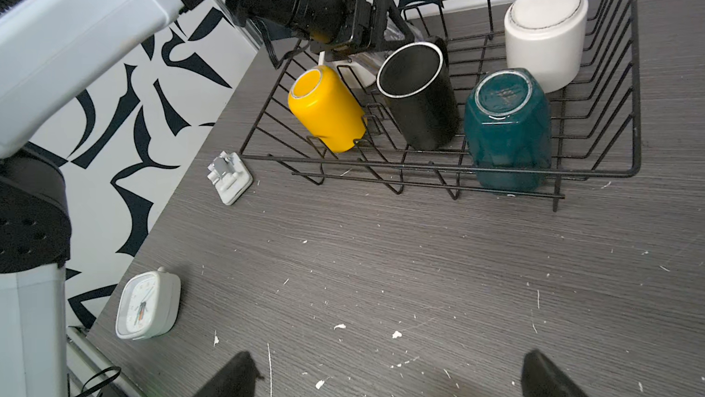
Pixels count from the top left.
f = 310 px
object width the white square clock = 102 millimetres.
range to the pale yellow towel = Not in frame.
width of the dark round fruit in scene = Not in this picture.
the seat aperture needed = No seat in view.
